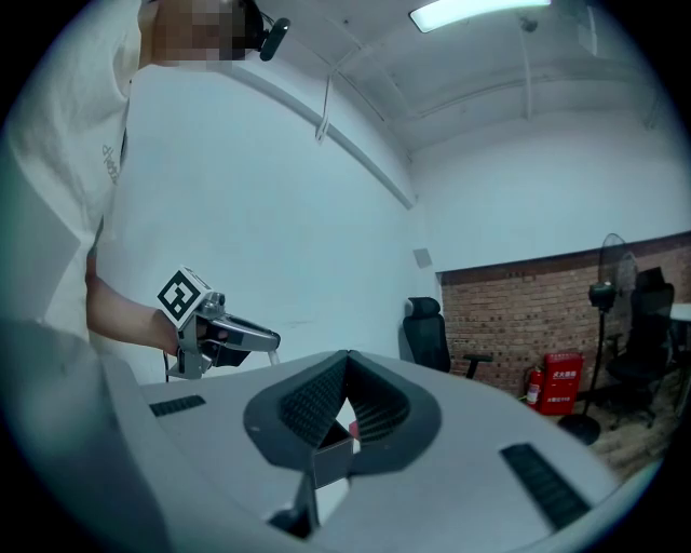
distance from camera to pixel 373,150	113.9cm.
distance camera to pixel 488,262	121.9cm.
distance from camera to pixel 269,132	54.7cm.
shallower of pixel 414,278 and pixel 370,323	Pixel 370,323.
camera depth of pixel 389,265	116.4cm.
